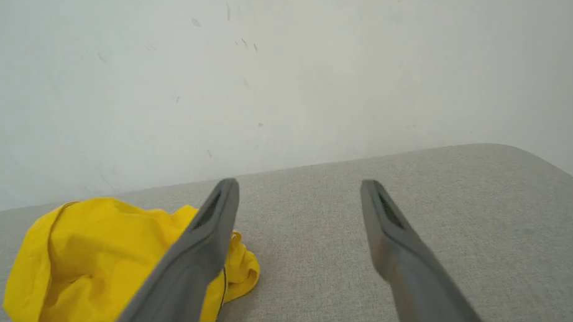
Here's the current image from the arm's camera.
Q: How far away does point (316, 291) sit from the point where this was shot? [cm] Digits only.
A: 26.7
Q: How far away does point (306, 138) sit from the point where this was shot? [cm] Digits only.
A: 64.4
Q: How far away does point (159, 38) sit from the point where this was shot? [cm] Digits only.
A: 57.2
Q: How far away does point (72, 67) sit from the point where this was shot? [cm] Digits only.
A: 60.8
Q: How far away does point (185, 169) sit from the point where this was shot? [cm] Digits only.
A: 69.7
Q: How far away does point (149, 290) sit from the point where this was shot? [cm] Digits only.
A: 6.8
